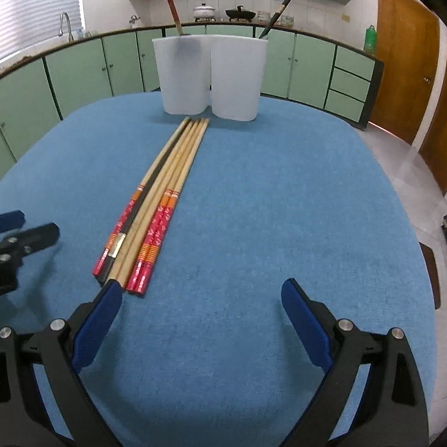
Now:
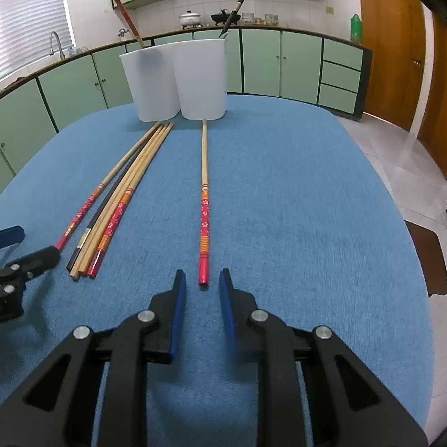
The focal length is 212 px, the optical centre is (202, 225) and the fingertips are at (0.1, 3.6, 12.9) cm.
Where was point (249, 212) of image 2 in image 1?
[299, 228]
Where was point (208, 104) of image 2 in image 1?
[242, 104]
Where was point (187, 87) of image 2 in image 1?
[223, 83]
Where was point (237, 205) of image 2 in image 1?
[287, 220]
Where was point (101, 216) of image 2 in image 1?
[137, 221]
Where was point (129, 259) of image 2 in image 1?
[179, 273]
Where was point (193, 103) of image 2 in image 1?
[227, 100]
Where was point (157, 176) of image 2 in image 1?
[197, 178]
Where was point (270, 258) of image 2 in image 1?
[321, 276]
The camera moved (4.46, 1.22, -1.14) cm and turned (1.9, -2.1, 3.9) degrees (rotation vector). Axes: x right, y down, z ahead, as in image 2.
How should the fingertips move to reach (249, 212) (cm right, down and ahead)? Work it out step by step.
In image 1: (299, 228)
Lens distortion: too large to triangulate
Estimated depth ≈ 16.4 cm
Right of the camera = (x - centre x) * depth / focal length = (249 - 202) * 16.4 / 212 = 3.6 cm
Down from the camera = (y - centre y) * depth / focal length = (212 - 225) * 16.4 / 212 = -1.0 cm
From the fingertips = (right, down, depth) - fingertips = (3.6, -1.0, 16.4) - (0.1, 3.6, 12.9) = (3.5, -4.6, 3.5) cm
Would the fingertips close on that exact spot? no
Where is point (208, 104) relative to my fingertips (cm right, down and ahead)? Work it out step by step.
In image 1: (242, 104)
Lens distortion: too large to triangulate
Estimated depth ≈ 26.7 cm
Right of the camera ≈ 0.8 cm
Down from the camera ≈ -17.3 cm
From the fingertips = (right, down, depth) - fingertips = (0.8, -17.3, 26.7) - (0.1, 3.6, 12.9) = (0.7, -20.9, 13.8) cm
Would the fingertips close on that exact spot? no
